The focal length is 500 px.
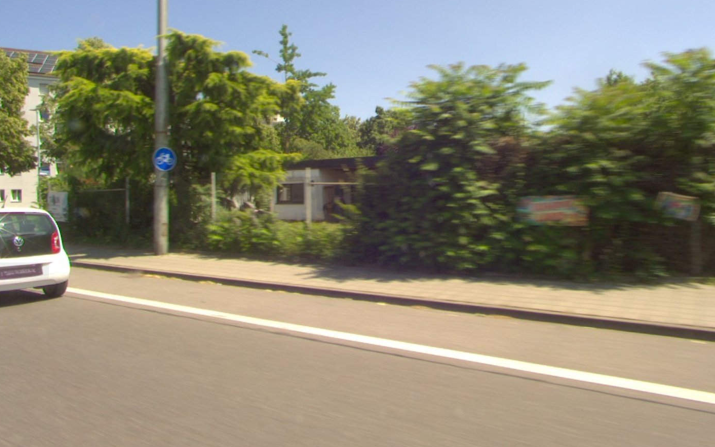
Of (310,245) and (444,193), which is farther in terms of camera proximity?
(310,245)

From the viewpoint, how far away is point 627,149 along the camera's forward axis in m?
8.80

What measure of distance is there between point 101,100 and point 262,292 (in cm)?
997

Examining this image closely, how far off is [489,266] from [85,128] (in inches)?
550

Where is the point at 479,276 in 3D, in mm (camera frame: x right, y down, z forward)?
(2290, 952, 9320)

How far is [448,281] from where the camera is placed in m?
9.04

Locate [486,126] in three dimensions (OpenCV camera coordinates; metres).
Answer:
(2.31, -1.66, 8.83)

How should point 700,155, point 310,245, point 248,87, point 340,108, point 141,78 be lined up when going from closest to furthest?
point 700,155 → point 310,245 → point 248,87 → point 141,78 → point 340,108

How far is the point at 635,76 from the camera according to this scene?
9996 mm

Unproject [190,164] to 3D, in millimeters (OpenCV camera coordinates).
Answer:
(-5025, -1729, 15504)

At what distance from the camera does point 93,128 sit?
15.8m

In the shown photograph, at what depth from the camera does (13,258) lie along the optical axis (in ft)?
24.7

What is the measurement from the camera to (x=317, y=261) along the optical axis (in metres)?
11.5

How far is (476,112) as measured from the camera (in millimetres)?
9906

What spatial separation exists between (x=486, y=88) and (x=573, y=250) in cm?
330

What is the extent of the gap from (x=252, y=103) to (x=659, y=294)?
11561 mm

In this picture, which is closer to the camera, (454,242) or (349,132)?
(454,242)

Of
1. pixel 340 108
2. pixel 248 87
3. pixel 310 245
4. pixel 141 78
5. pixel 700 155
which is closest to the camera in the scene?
pixel 700 155

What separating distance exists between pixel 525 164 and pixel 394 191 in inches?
106

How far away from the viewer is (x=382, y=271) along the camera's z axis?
10.2 metres

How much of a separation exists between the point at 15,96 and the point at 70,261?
36.2m

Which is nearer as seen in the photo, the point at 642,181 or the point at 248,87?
the point at 642,181

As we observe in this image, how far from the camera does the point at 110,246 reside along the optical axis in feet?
52.1
